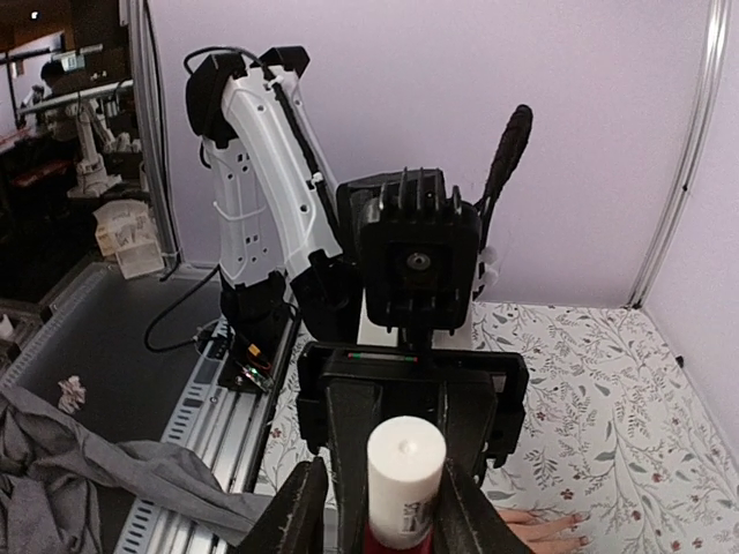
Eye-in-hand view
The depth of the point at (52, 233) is 2.293 metres.
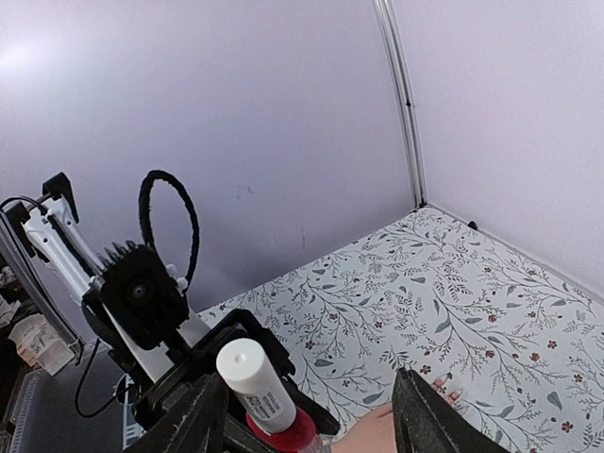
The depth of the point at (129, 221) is 0.630 metres.
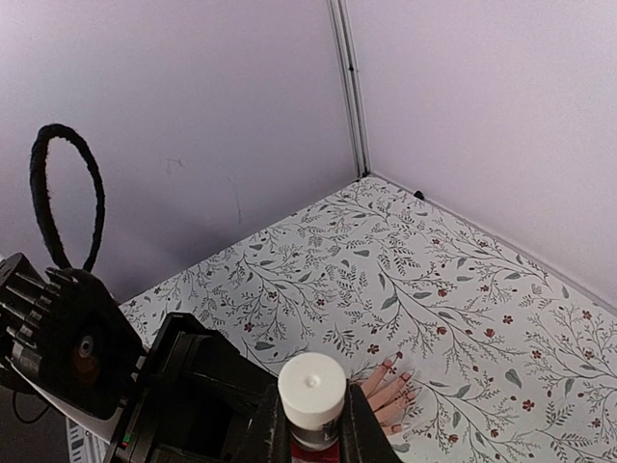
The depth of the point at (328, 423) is 0.070 metres.
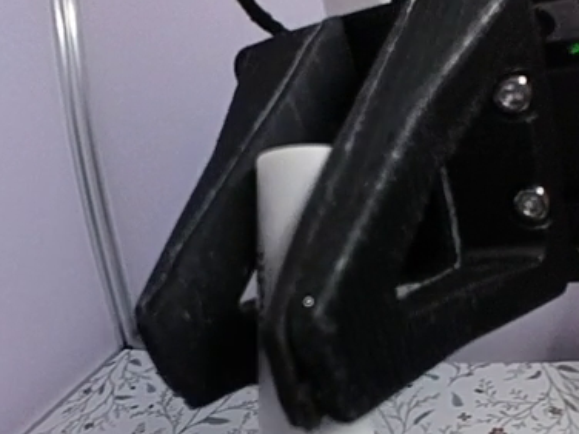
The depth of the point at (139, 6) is 0.705 metres.
